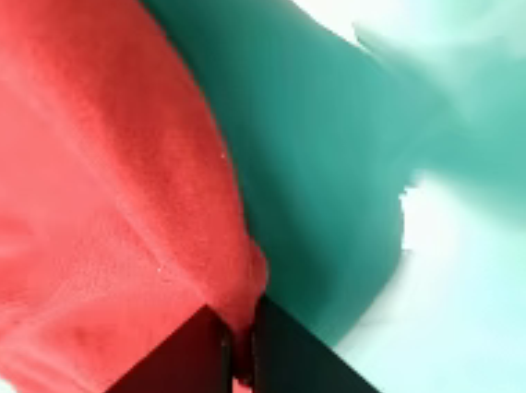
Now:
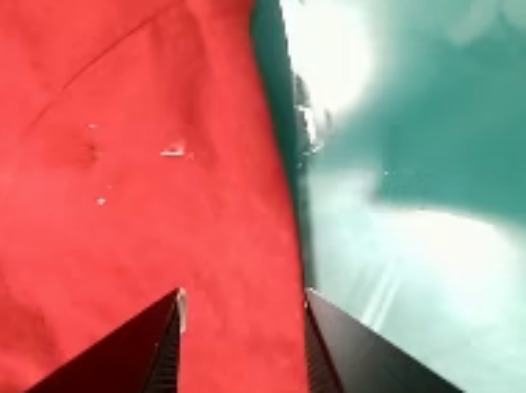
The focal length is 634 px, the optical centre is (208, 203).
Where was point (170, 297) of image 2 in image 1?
on the gripper
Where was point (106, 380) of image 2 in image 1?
on the gripper
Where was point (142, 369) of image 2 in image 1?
on the gripper
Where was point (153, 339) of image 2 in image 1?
on the gripper
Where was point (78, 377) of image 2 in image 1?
on the gripper
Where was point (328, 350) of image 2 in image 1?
on the gripper
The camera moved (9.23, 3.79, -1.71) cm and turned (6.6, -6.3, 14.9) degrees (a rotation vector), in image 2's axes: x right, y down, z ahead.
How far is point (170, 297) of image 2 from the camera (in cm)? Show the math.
Match in image 1: it moves with the camera, so can't triangulate
Estimated depth ≈ 18.9 cm
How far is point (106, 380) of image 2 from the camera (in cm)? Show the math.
Match in image 1: it moves with the camera, so can't triangulate
Estimated depth ≈ 13.5 cm
